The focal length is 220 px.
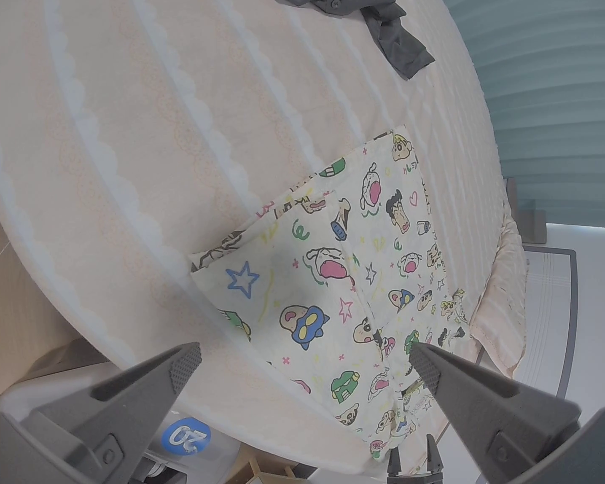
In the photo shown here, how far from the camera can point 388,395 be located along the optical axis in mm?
314

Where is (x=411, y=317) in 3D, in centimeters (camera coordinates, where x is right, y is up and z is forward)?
(17.9, -12.4, 32.7)

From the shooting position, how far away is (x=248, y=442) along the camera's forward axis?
0.617 ft

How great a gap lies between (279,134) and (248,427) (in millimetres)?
290

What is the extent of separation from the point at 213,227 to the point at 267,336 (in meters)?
0.102

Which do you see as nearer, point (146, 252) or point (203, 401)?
point (146, 252)

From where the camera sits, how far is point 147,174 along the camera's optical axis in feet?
0.421

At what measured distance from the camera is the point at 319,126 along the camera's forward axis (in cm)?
20.6

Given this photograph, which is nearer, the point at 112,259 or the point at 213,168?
the point at 112,259

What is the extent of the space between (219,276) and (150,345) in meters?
0.079

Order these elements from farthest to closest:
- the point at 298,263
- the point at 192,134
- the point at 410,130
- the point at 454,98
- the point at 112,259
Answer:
the point at 454,98 → the point at 410,130 → the point at 298,263 → the point at 192,134 → the point at 112,259

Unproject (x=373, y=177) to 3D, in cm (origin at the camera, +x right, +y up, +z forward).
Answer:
(8.4, 7.7, 24.9)

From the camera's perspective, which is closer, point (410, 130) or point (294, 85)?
point (294, 85)

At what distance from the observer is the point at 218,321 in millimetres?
160

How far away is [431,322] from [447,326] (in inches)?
3.44

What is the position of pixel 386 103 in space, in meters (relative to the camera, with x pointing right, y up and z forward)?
(0.118, 0.195, 0.265)

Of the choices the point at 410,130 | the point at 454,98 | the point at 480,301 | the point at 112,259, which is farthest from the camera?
the point at 480,301

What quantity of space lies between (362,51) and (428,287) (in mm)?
391

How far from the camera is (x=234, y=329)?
0.550 feet

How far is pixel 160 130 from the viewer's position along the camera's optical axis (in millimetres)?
130

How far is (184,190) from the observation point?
0.143 metres

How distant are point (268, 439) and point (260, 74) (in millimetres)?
378

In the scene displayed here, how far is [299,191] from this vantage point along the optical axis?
193 mm
